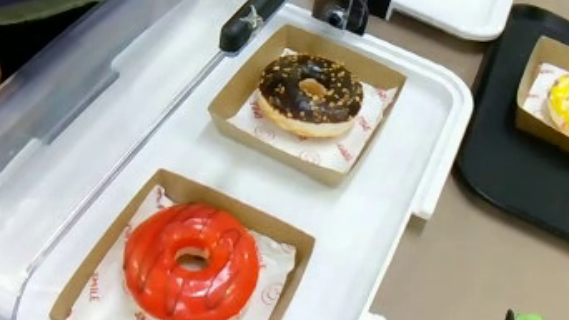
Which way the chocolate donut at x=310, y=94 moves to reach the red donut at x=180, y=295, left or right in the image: left.
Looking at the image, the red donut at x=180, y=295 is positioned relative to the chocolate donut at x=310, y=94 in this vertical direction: down.
